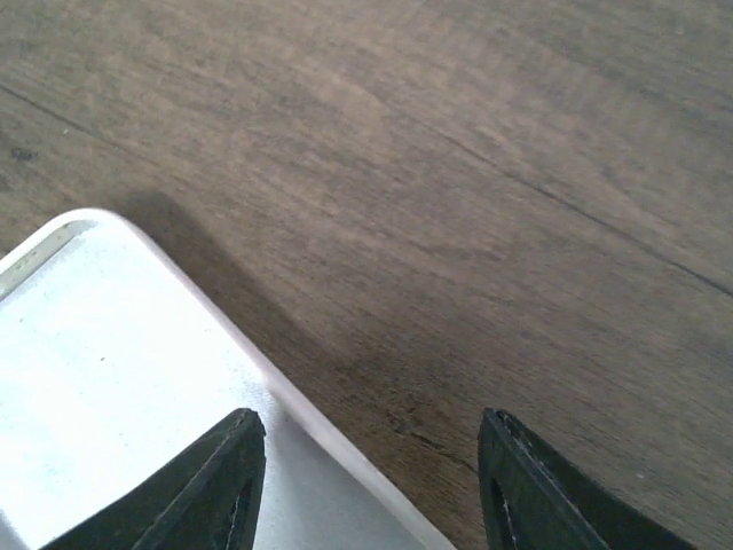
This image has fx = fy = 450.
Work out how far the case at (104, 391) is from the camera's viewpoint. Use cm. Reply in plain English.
Looks like 10.7 centimeters.
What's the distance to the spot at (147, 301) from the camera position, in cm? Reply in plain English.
Around 11.1 centimeters.
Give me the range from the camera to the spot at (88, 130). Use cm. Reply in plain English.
The spot at (88, 130) sits about 12.4 centimeters away.
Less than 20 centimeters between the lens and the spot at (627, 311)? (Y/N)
Y.
